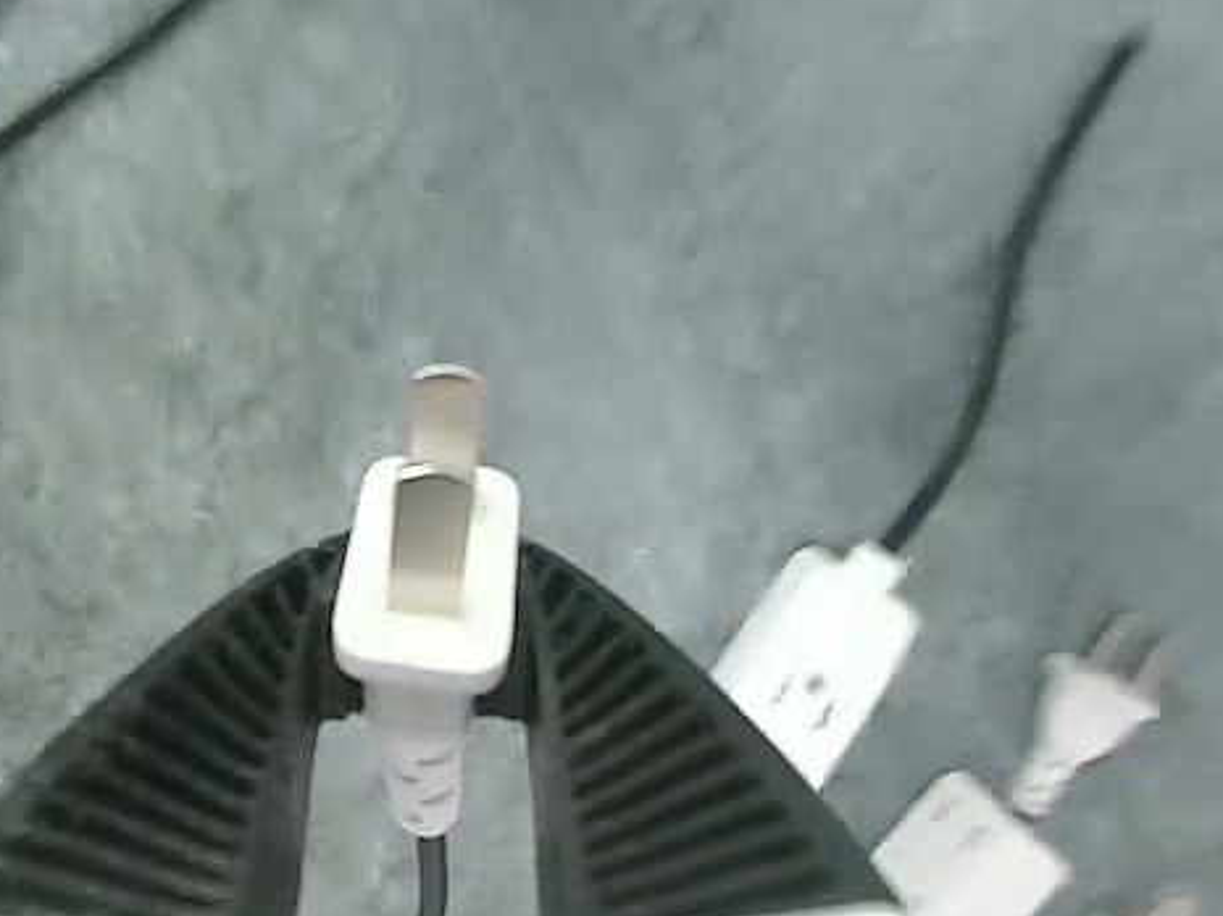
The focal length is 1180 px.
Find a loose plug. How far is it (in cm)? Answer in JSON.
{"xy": [1087, 712], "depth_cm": 28.2}
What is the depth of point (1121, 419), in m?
0.287
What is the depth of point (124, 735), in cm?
9.5
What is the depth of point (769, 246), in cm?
27.2
